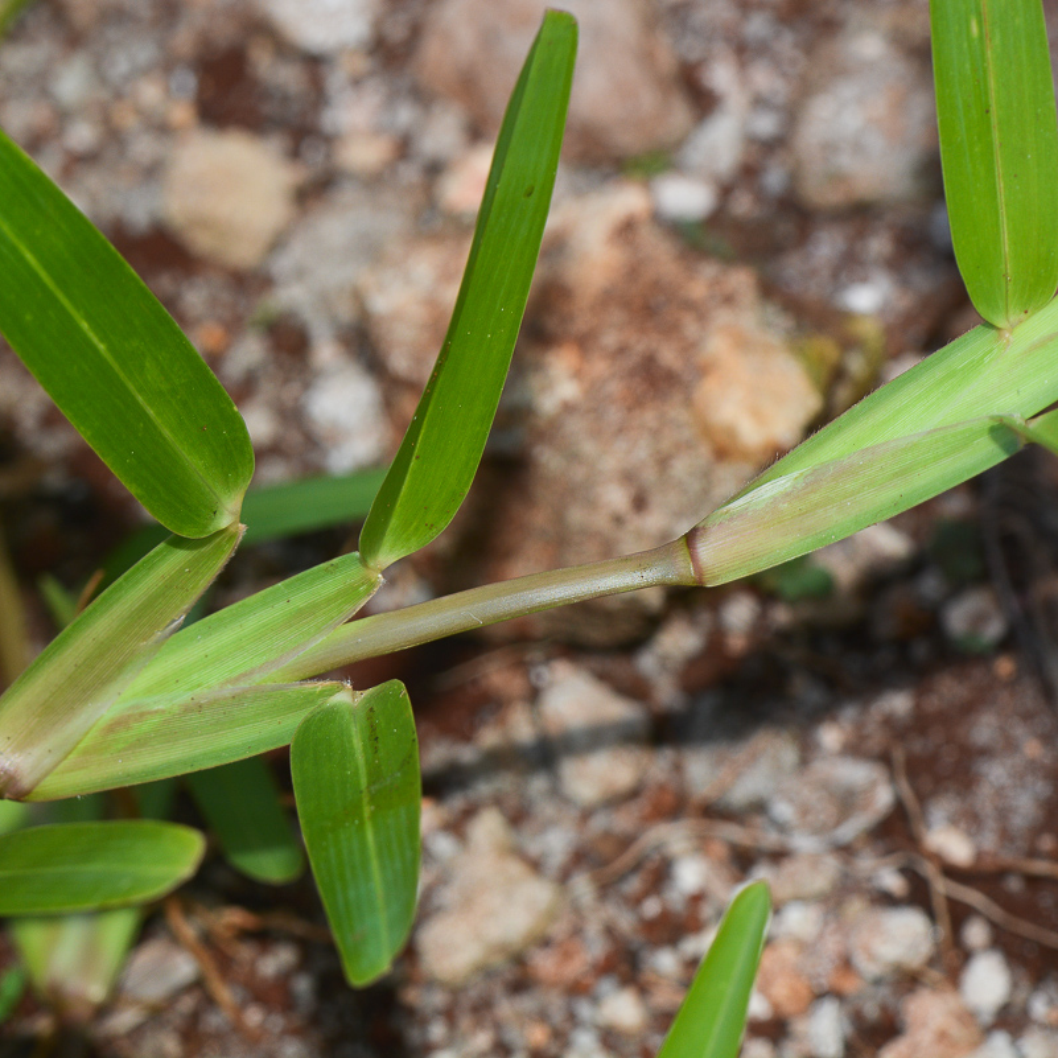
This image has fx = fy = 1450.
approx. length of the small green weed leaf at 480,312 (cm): 3.8
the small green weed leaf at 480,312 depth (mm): 96
